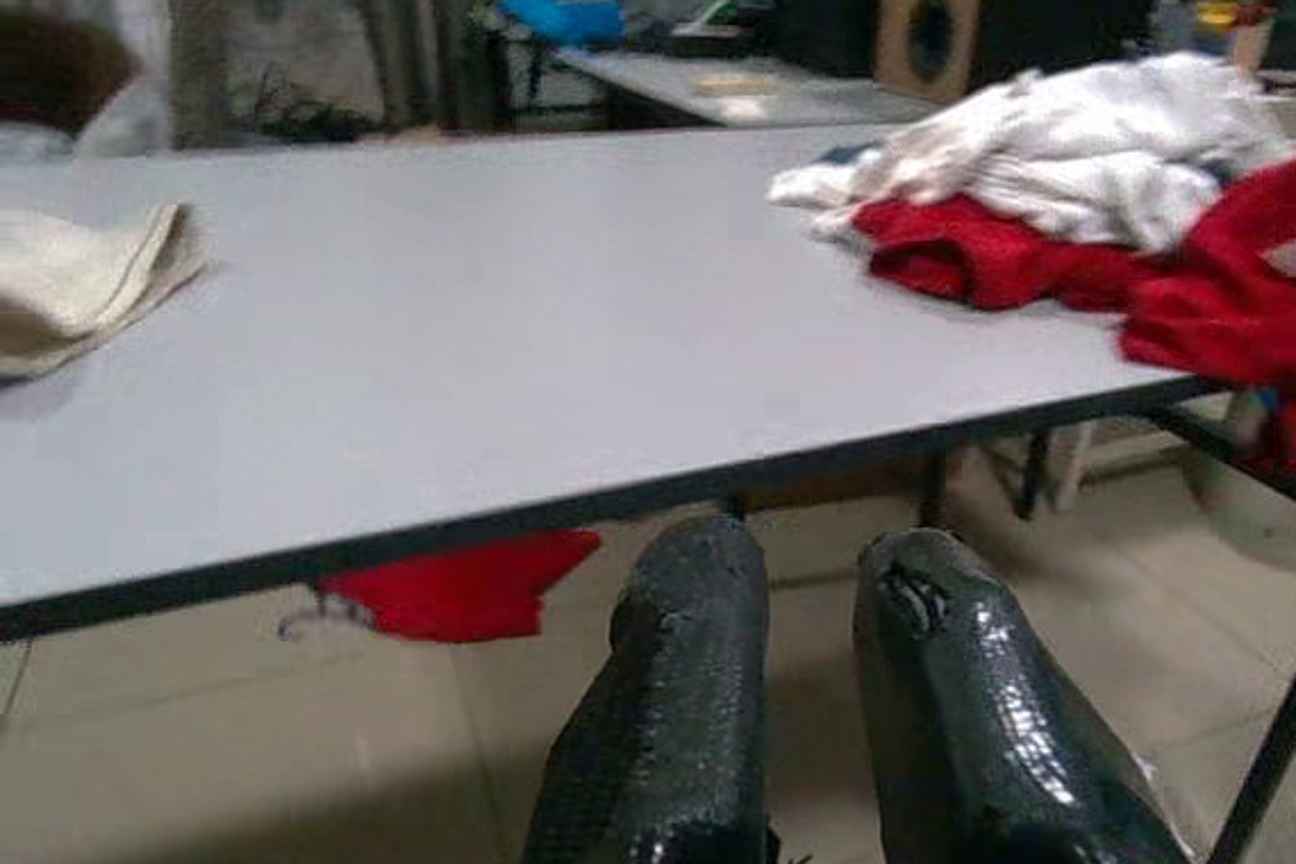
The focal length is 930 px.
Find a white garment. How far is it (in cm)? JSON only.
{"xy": [1103, 153], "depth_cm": 58.4}
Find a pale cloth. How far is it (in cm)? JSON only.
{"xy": [78, 285], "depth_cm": 53.0}
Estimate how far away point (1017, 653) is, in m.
0.071
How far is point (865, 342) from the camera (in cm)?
50.7
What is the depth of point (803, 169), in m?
0.803
